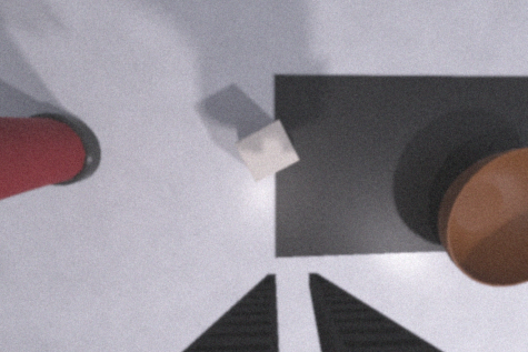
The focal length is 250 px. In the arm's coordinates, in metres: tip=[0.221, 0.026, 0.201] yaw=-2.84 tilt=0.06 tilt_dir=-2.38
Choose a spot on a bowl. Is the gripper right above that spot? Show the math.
Bowl: at (504, 218)
Going straight down, the gripper lands at: (271, 186)
Offset right in the image ≈ 0.353 m
Offset up in the image ≈ -0.061 m
Image right, in the arm's axes = (cos(yaw), sin(yaw)) = (cos(-2.84), sin(-2.84)) = (-0.955, -0.297)
Image up, in the arm's axes = (-sin(yaw), cos(yaw)) = (0.297, -0.955)
Move = offset right × image right + offset up × image up = 0.353 × (-0.955, -0.297) + (-0.061) × (0.297, -0.955) = (-0.355, -0.047) m
Goal = tip + move = (0.221, 0.026) + (-0.355, -0.047) = (-0.134, -0.021) m
Length of the move = √((-0.355)² + (-0.047)²) = 0.358 m
Lined up (within 0.02 m)? 0.358 ≥ 0.02, so no
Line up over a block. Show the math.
Block: at (267, 151)
Going straight down, the gripper lands at: (271, 186)
Offset right in the image ≈ -0.006 m
Offset up in the image ≈ 0.055 m
Image right, in the arm's axes = (cos(yaw), sin(yaw)) = (cos(-2.84), sin(-2.84)) = (-0.955, -0.297)
Image up, in the arm's axes = (-sin(yaw), cos(yaw)) = (0.297, -0.955)
Move = offset right × image right + offset up × image up = -0.006 × (-0.955, -0.297) + 0.055 × (0.297, -0.955) = (0.022, -0.051) m
Goal = tip + move = (0.221, 0.026) + (0.022, -0.051) = (0.243, -0.025) m
Length of the move = √(0.022² + (-0.051)²) = 0.056 m
Already lined up (within 0.02 m)? 0.056 ≥ 0.02, so no
